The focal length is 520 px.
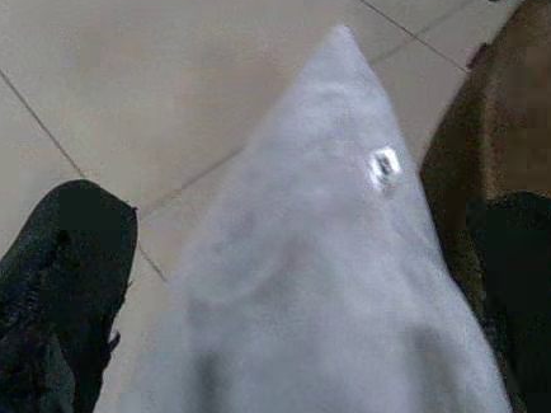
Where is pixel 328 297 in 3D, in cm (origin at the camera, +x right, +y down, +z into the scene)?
(1.7, 3.0, 17.5)

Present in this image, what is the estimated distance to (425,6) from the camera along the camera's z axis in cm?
84.1

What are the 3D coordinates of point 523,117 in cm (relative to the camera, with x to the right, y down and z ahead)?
(12.4, -4.5, 25.8)

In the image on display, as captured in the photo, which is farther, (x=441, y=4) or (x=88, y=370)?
(x=441, y=4)

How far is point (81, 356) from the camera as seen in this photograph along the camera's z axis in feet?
0.229

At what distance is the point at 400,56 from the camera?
0.781 meters

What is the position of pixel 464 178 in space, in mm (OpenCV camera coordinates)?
(97, -15, 268)

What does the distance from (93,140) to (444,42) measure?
0.553m

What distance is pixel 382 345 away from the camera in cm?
16.3

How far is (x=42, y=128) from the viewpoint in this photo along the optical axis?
2.164ft

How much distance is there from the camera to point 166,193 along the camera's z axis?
632mm

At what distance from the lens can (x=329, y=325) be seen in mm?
170

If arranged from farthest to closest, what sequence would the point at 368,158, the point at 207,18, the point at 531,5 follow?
1. the point at 207,18
2. the point at 531,5
3. the point at 368,158

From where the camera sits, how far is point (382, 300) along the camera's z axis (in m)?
0.171

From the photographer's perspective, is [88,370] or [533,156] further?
[533,156]

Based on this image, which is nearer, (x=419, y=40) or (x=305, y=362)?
(x=305, y=362)

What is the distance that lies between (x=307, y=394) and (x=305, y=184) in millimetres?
81

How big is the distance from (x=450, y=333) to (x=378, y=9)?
762mm

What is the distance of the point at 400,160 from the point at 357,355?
0.093 meters

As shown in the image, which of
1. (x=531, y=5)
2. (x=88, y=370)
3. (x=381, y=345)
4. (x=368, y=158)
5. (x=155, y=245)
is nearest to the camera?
(x=88, y=370)

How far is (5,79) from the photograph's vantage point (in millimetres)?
691

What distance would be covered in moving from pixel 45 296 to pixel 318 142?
16.7 centimetres

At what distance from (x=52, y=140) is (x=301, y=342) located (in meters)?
0.578
